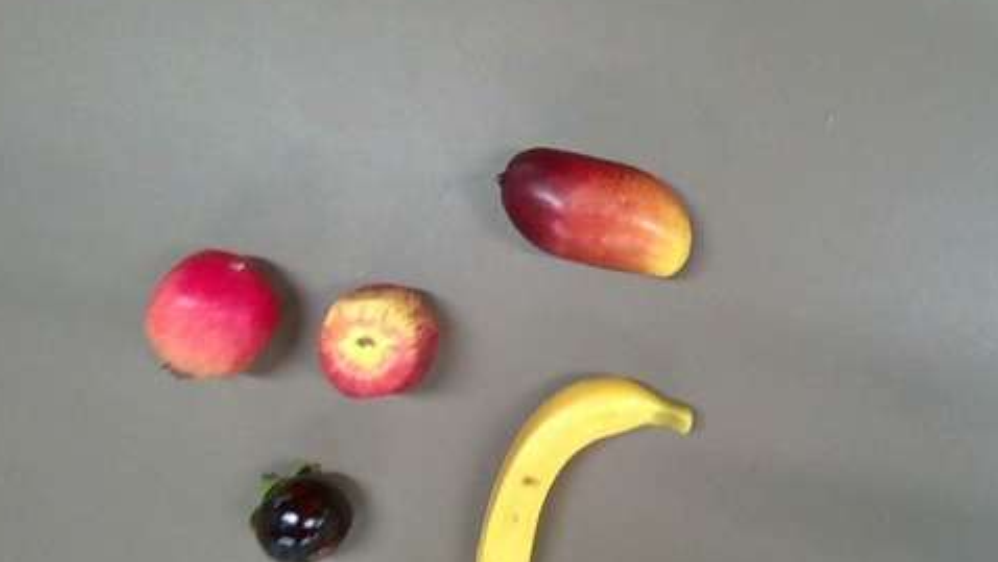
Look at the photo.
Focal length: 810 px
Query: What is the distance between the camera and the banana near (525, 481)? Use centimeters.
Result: Around 51 cm
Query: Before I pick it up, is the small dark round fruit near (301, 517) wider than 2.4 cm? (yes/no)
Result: Yes
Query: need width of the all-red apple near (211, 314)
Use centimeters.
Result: Around 8 cm
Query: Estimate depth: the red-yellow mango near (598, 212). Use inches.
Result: Around 19 in
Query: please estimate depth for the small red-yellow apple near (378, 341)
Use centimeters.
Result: Around 48 cm
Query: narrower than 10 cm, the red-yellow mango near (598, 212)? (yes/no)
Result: Yes
